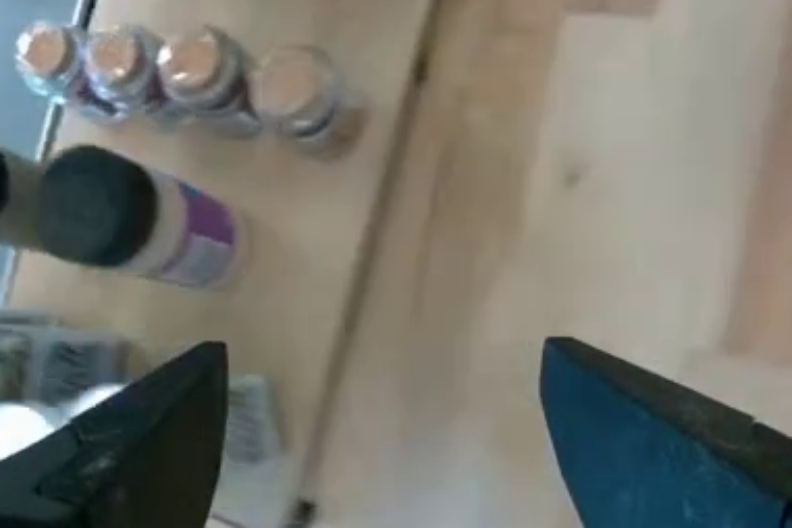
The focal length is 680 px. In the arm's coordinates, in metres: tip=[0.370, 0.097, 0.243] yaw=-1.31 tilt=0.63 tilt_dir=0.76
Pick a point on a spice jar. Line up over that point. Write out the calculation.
Spice jar: pixel (304, 107)
Where the gripper would land: (500, 382)
Error right in the image: about -0.064 m
Error up in the image: about 0.111 m
Image right, in the arm's axes = (cos(yaw), sin(yaw)) = (cos(-1.31), sin(-1.31)) = (0.258, -0.966)
Image up, in the arm's axes = (-sin(yaw), cos(yaw)) = (0.966, 0.258)
Move = error right * image right + error up * image up = -0.064 * (0.258, -0.966) + 0.111 * (0.966, 0.258) = (0.091, 0.090) m
Target = tip + move = (0.370, 0.097) + (0.091, 0.090) = (0.461, 0.187) m
Distance to move = sqrt(0.091^2 + 0.090^2) = 0.128 m
Lined up already (within 0.02 m)? 0.128 >= 0.02, so no
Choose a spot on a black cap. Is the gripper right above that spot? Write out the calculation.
Black cap: pixel (96, 206)
Where the gripper would land: (500, 382)
Error right in the image: about -0.126 m
Error up in the image: about 0.062 m
Image right, in the arm's axes = (cos(yaw), sin(yaw)) = (cos(-1.31), sin(-1.31)) = (0.258, -0.966)
Image up, in the arm's axes = (-sin(yaw), cos(yaw)) = (0.966, 0.258)
Move = error right * image right + error up * image up = -0.126 * (0.258, -0.966) + 0.062 * (0.966, 0.258) = (0.027, 0.138) m
Target = tip + move = (0.370, 0.097) + (0.027, 0.138) = (0.397, 0.235) m
Distance to move = sqrt(0.027^2 + 0.138^2) = 0.141 m
Lined up (within 0.02 m)? 0.141 >= 0.02, so no
